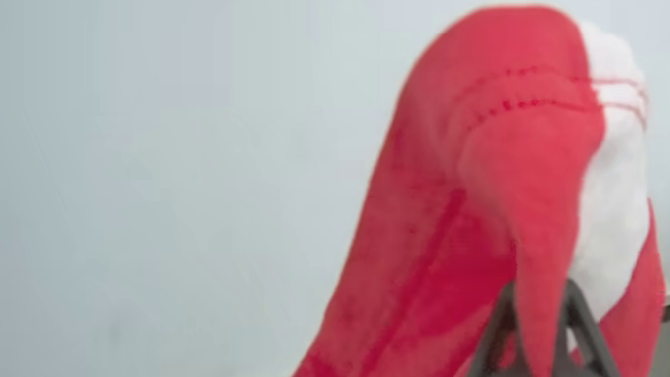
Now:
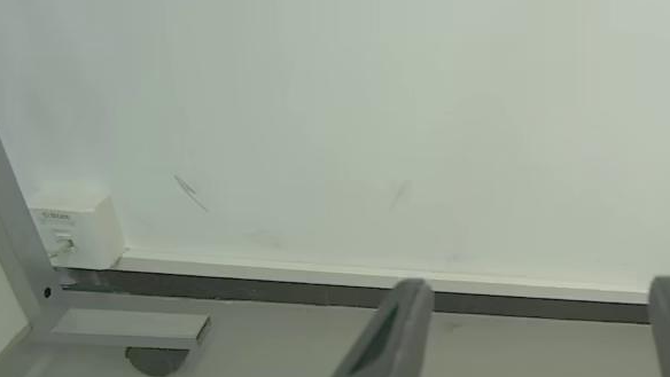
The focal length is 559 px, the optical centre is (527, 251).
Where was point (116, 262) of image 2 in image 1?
out of view
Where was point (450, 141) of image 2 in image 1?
[169, 254]
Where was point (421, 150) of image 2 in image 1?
[133, 274]
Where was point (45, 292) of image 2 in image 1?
out of view
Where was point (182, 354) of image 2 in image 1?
out of view
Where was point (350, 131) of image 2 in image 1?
[18, 275]
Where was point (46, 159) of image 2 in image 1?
out of view
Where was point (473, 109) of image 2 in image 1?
[188, 211]
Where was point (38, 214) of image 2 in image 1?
out of view
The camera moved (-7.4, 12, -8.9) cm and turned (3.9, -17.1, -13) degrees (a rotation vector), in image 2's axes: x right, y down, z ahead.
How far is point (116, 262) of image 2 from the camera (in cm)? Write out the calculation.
In image 1: out of view, so can't triangulate
Depth ~ 73.5 cm
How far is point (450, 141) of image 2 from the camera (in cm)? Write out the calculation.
In image 1: (169, 254)
Lens distortion: small
With the camera's turn undone = (169, 254) rotated by (-3.9, 17.1, 13) degrees = (374, 236)
Disparity in y = 236 - 141 = 95 px
Pixels from centre = 236 - 251 = -15 px
Depth = (focal length * move down - pixels from centre * move ahead) / disparity = (559 * 12 - (-15) * (-8.9)) / 95 = (6708 - 133.5) / 95 = 6574.5 / 95 = 69.2 cm
